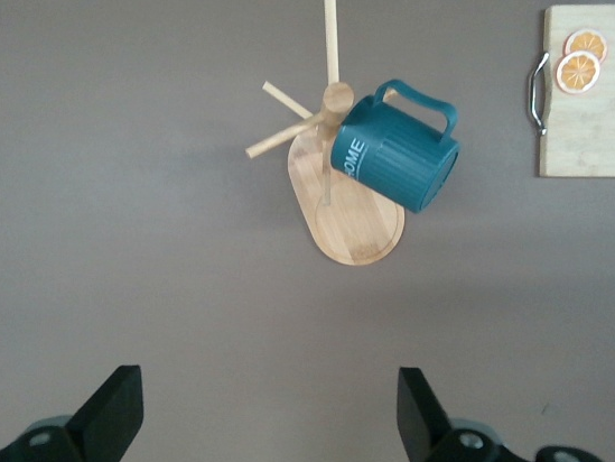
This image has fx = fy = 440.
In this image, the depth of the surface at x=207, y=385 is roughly 25.7 inches.
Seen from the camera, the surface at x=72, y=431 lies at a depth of 4.5 inches.
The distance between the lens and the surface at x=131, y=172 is 24.8 inches.
